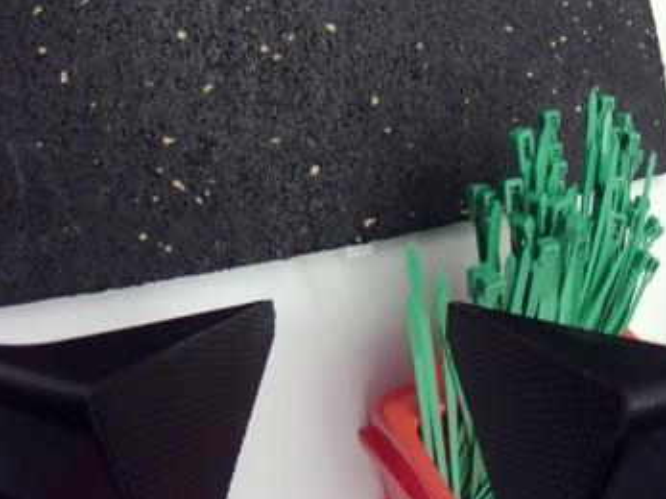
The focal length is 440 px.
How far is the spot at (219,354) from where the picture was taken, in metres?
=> The depth is 0.089 m.
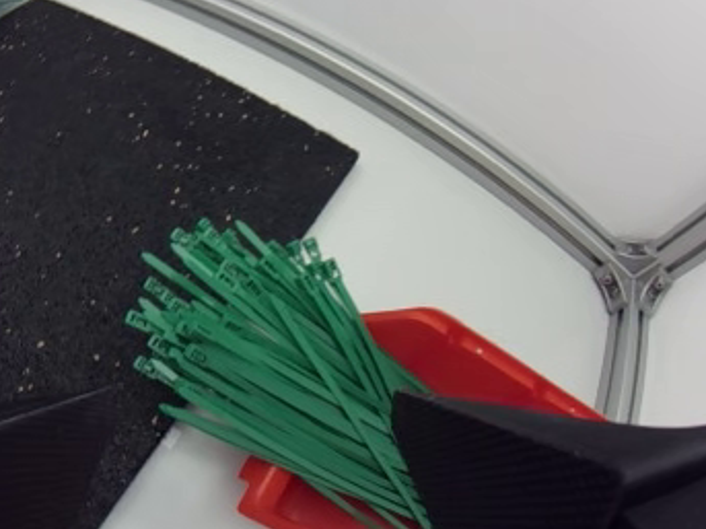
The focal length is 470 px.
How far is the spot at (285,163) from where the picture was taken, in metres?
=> The depth is 0.417 m.
